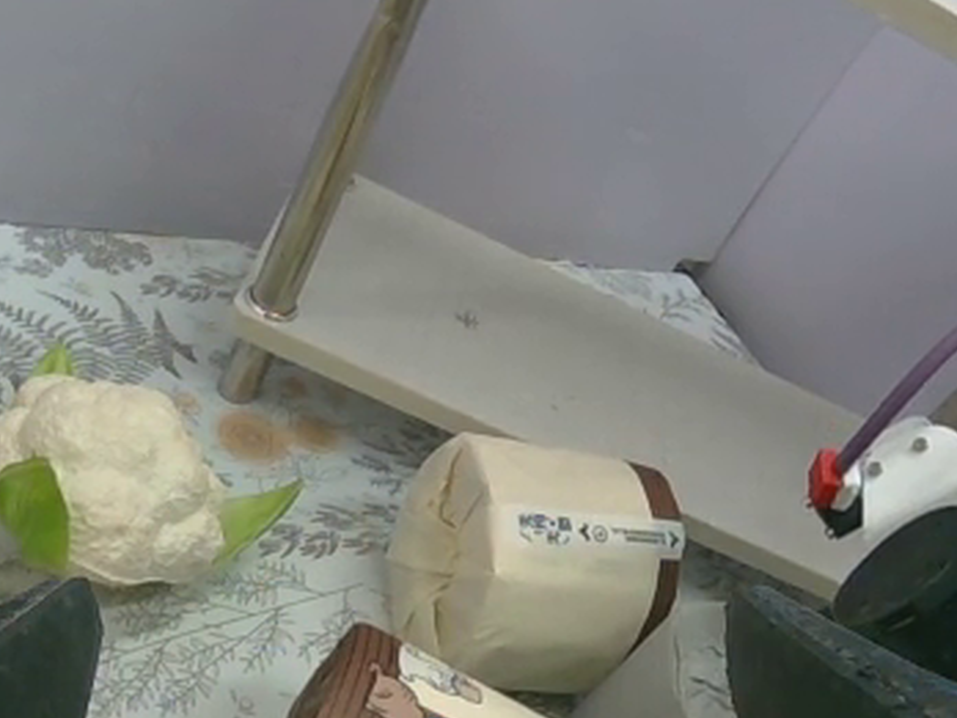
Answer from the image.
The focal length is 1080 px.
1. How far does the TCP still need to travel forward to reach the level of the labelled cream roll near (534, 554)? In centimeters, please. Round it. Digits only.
20
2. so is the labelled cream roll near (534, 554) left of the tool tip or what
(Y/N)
N
